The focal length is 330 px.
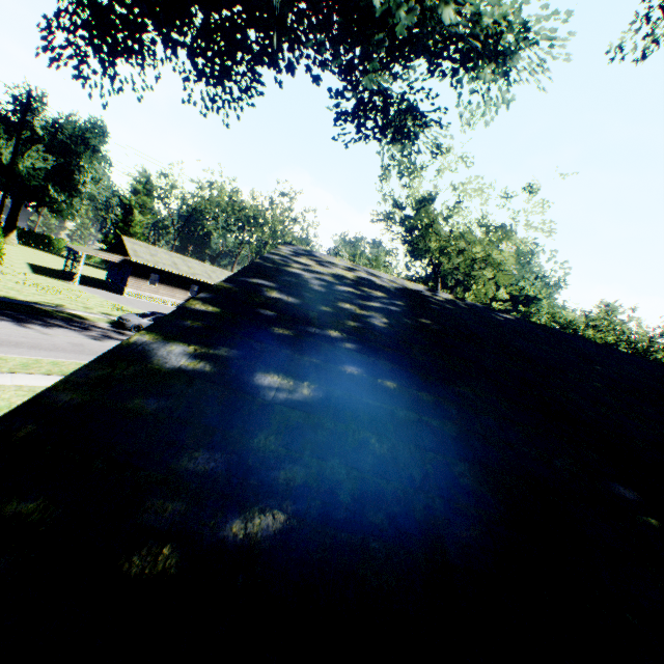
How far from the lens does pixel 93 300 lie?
30.7 meters

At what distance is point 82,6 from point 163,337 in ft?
80.1

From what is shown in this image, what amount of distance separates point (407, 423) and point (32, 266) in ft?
173

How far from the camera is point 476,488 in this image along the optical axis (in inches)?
77.0

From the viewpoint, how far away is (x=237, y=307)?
323cm

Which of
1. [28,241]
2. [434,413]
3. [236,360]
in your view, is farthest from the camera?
[28,241]

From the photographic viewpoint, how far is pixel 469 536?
163 centimetres

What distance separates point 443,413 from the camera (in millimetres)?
2605

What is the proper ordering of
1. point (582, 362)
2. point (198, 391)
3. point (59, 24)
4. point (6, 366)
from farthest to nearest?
point (59, 24)
point (6, 366)
point (582, 362)
point (198, 391)

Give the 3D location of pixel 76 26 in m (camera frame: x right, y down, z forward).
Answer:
(-12.87, -15.37, 16.70)

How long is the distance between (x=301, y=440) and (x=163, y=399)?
798mm

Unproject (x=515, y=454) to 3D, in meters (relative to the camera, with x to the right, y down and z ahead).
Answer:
(1.32, 0.88, 2.39)

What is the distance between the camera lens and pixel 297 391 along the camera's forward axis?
229cm

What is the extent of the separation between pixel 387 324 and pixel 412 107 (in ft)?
73.2

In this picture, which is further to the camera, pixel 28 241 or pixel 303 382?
pixel 28 241

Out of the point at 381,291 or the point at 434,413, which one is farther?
the point at 381,291

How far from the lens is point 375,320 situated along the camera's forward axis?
412cm

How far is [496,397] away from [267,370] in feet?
7.19

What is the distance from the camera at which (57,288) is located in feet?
100

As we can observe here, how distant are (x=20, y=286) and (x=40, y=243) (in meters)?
51.8

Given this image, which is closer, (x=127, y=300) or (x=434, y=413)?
(x=434, y=413)

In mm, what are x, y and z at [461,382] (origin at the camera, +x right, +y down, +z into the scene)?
(1257, 490, 3230)

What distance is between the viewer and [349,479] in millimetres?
1725
